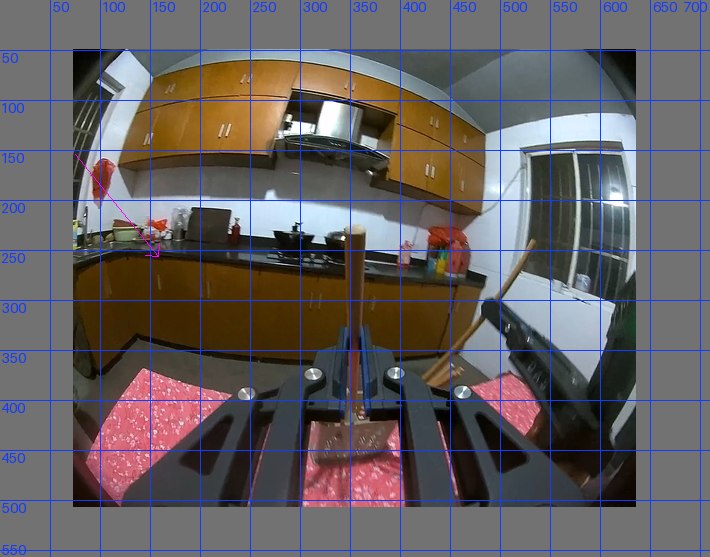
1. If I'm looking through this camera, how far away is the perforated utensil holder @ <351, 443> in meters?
about 0.27 m
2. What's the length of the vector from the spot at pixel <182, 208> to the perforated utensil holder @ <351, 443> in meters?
about 2.05 m
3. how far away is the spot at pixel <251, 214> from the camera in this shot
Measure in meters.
about 1.67 m
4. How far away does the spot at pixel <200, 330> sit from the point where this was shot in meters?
about 1.23 m
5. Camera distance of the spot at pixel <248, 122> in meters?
about 1.15 m
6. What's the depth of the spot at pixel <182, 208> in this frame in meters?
about 1.38 m
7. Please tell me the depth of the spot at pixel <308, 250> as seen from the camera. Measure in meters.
about 1.82 m
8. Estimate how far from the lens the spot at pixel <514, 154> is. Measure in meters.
about 1.40 m
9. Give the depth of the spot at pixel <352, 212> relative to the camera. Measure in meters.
about 1.91 m
